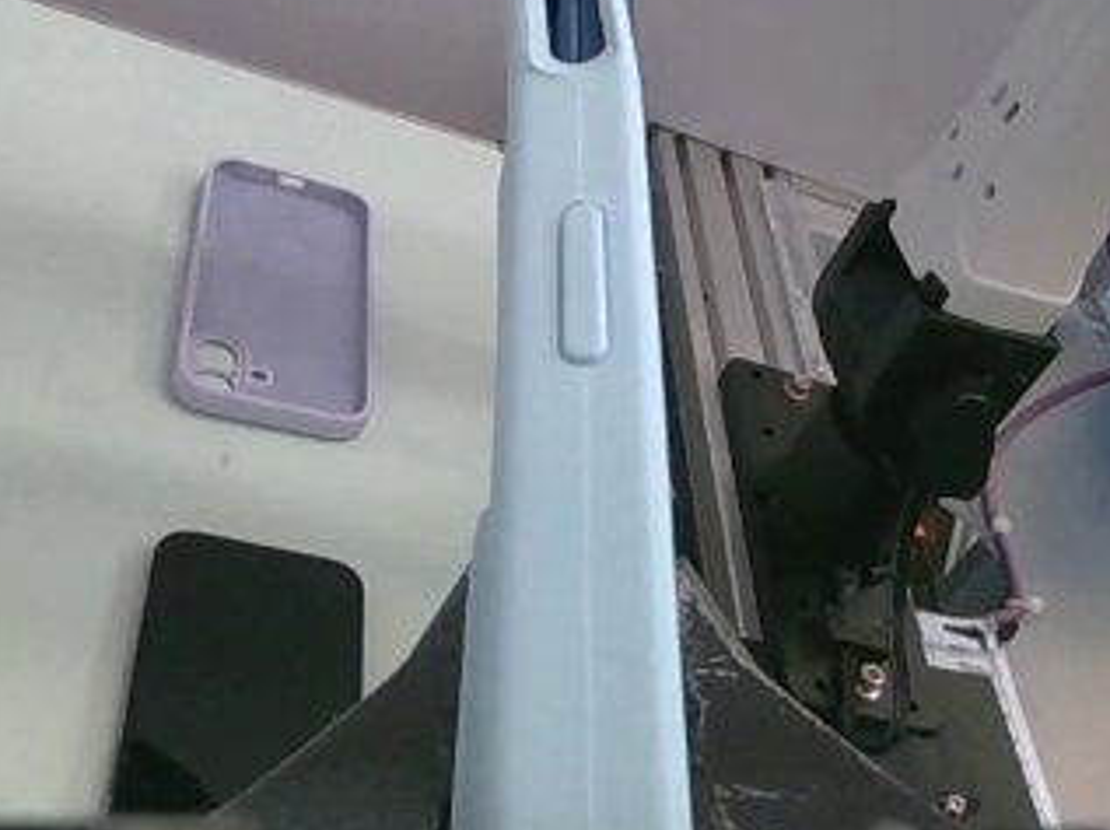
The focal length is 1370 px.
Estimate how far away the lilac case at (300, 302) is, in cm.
55.4
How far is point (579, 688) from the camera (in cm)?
8.4
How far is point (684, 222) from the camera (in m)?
0.745
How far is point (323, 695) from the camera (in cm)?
43.0
